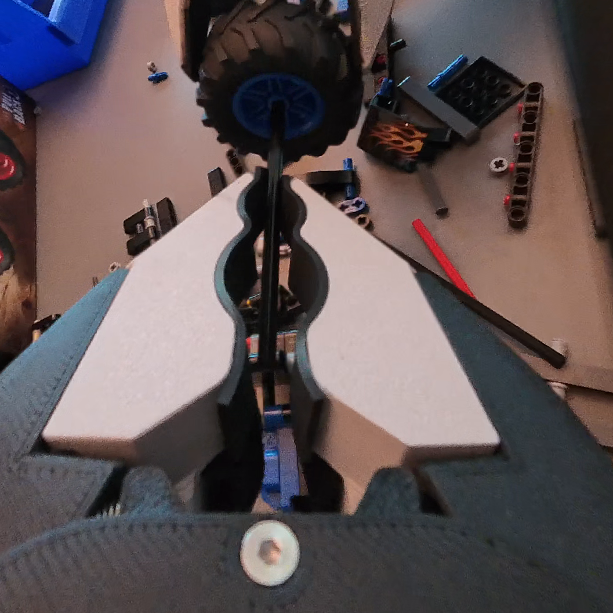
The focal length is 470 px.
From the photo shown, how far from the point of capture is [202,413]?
71 mm

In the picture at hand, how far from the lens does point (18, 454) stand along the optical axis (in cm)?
6.4

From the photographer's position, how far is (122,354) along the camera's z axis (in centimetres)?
7.7

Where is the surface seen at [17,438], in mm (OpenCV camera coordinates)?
(-40, 17, 65)

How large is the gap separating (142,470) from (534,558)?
4.7 centimetres

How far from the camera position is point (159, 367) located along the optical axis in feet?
0.25

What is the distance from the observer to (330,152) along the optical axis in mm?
253

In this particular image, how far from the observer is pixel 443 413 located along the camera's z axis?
73 mm

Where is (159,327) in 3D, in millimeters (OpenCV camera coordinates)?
(-26, 3, 82)

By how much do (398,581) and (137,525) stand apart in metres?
0.03

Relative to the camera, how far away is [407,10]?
0.26m

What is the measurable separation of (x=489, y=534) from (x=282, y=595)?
0.03 meters

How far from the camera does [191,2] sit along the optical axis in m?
0.13

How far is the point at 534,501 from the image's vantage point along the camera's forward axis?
0.07 meters

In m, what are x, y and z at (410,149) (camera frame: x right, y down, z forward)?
(0.050, -0.079, 0.223)
